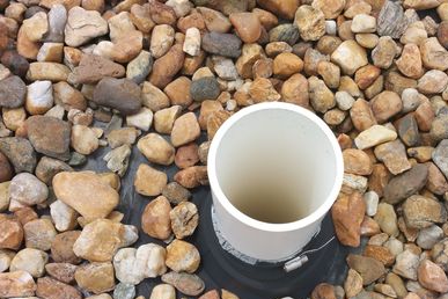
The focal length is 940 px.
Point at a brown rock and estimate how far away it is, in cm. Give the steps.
Position in the image: (349, 218)
Endpoints: (347, 245), (352, 192)
Size in the image = sqrt((352 - 347)^2 + (245 - 192)^2) = 53 px
Real size: about 5.0 cm
Distance = focal length * real size / size in the image = 940 * 5.0 / 53 = 88.7 cm
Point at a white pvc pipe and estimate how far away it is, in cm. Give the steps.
Position in the image: (272, 179)
Endpoints: (259, 260), (286, 103)
Size in the image = sqrt((286 - 259)^2 + (260 - 103)^2) = 159 px
Real size: about 14.1 cm
Distance = focal length * real size / size in the image = 940 * 14.1 / 159 = 83.4 cm
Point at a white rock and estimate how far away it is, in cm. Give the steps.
Position in the image: (139, 263)
Endpoints: (115, 270), (164, 256)
Size in the image = sqrt((164 - 115)^2 + (270 - 256)^2) = 51 px
Real size: about 4.8 cm
Distance = focal length * real size / size in the image = 940 * 4.8 / 51 = 88.5 cm
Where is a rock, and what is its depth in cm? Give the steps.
Position in the image: (86, 194)
Endpoints: (52, 180), (115, 206)
Size in the image = sqrt((115 - 52)^2 + (206 - 180)^2) = 68 px
Real size: about 6.4 cm
Distance = focal length * real size / size in the image = 940 * 6.4 / 68 = 88.5 cm
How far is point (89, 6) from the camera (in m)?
0.97
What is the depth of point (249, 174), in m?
0.88
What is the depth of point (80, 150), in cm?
91.6
